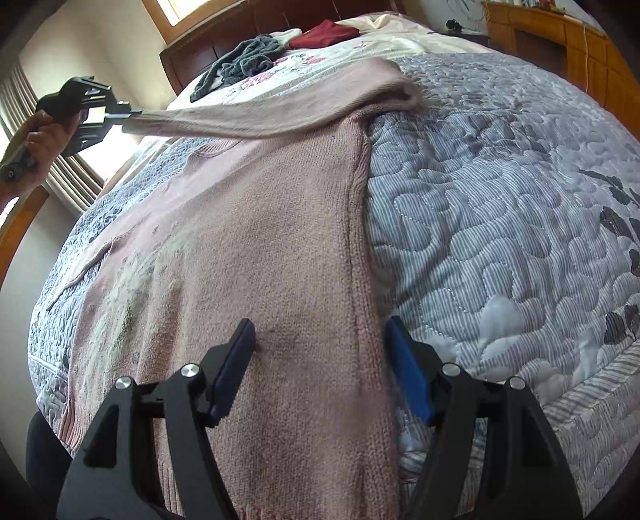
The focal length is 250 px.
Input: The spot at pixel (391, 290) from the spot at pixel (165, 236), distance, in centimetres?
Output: About 26.9 centimetres.
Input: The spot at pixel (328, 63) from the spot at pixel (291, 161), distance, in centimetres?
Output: About 64.3 centimetres.
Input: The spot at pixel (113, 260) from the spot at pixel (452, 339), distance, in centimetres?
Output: About 46.0 centimetres.
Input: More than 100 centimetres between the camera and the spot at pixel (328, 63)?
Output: No.
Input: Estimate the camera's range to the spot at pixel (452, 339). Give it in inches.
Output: About 3.6 inches.
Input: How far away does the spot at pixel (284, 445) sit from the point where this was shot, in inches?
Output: About 3.5 inches.
